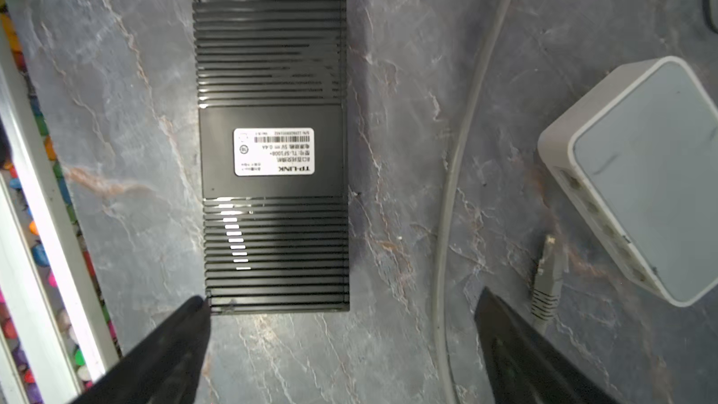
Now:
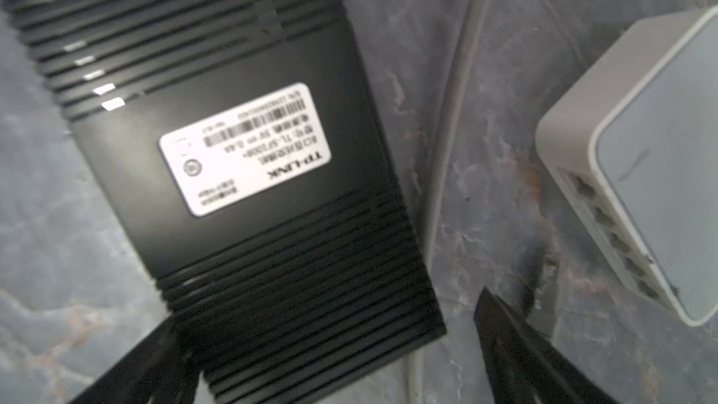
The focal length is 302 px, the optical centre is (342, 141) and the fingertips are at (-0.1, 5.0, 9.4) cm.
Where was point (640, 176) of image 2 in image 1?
[616, 174]
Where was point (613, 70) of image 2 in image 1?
[594, 98]
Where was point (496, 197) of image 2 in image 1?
[507, 186]
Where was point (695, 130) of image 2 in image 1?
[659, 143]
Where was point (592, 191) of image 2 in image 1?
[577, 183]
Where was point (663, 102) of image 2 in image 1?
[627, 120]
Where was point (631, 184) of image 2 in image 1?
[607, 178]
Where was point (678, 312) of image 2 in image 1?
[661, 291]
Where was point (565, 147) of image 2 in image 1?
[553, 149]
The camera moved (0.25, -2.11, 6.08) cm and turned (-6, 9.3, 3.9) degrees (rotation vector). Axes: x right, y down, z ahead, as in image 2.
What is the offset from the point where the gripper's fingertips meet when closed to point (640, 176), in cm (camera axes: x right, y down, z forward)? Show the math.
Same point in image 1: (616, 174)
Lens distortion: small
With the camera's turn undone = (616, 174) rotated by (6, -9.3, -3.9) degrees = (537, 125)
Disparity in x = 537 − 640 = -103 px
Pixels from centre = 537 − 342 = 195 px
Depth = (focal length × move right − pixels from centre × move ahead) / disparity = (302 × 0.25 − 195 × 6.08) / (-103) = (75.5 − 1185.6) / (-103) = -1110.1 / (-103) = 10.8 cm
Right of the camera = (x − centre x) × depth / focal length = (640 − 342) × 10.8 / 302 = 10.7 cm
Down from the camera = (y − centre y) × depth / focal length = (176 − 141) × 10.8 / 302 = 1.3 cm
Offset = (right, down, depth) − fingertips = (10.7, 1.3, 10.8) − (-0.1, 5.0, 9.4) = (10.8, -3.7, 1.4) cm
Is that point where the fingertips would close? no
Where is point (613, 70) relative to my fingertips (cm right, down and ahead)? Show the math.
Same point in image 1: (594, 98)
Lens distortion: small
With the camera's turn undone = (594, 98) rotated by (6, -9.3, -3.9) degrees = (520, 58)
Disparity in x = 520 − 613 = -93 px
Pixels from centre = 520 − 342 = 178 px
Depth = (focal length × move right − pixels from centre × move ahead) / disparity = (302 × 0.25 − 178 × 6.08) / (-93) = (75.5 − 1082.24) / (-93) = -1006.74 / (-93) = 10.8 cm
Right of the camera = (x − centre x) × depth / focal length = (613 − 342) × 10.8 / 302 = 9.7 cm
Down from the camera = (y − centre y) × depth / focal length = (70 − 141) × 10.8 / 302 = -2.5 cm
Offset = (right, down, depth) − fingertips = (9.7, -2.5, 10.8) − (-0.1, 5.0, 9.4) = (9.8, -7.5, 1.4) cm
Is that point where the fingertips would close? no
